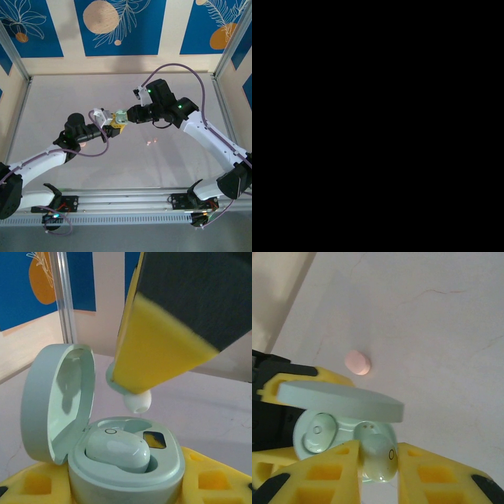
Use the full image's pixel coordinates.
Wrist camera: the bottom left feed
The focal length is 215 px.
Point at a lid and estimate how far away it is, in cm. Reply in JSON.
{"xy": [58, 399], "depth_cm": 8.3}
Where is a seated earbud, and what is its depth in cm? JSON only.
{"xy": [115, 451], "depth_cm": 6.5}
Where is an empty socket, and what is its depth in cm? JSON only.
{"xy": [134, 425], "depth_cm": 9.9}
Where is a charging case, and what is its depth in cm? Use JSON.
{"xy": [129, 475], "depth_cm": 5.9}
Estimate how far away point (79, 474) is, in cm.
6.0
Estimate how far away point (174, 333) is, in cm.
7.3
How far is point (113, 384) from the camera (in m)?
0.097
